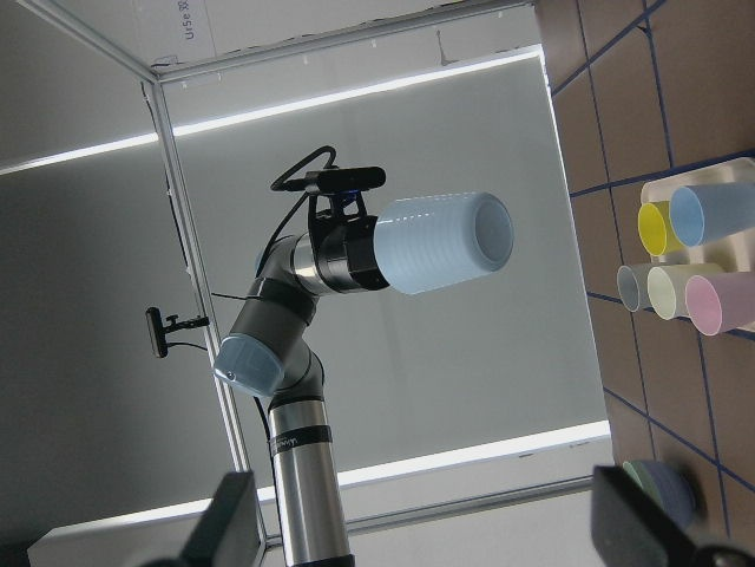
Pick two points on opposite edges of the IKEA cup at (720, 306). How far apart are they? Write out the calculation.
True size ≈ 6.8 cm
Edges: (719, 274), (722, 331)
Size in the image = √((722 - 719)² + (331 - 274)²) = 57 px
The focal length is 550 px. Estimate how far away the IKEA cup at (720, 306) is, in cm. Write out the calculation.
Distance from the camera = focal length · true size / size in the image = 550 · 6.8 / 57 = 65.6 cm
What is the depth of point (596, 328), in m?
1.30
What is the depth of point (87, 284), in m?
2.43
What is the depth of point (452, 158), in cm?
233.6
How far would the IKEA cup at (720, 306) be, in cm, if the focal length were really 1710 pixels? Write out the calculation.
Distance from the camera = focal length · true size / size in the image = 1710 · 6.8 / 57 = 204.0 cm
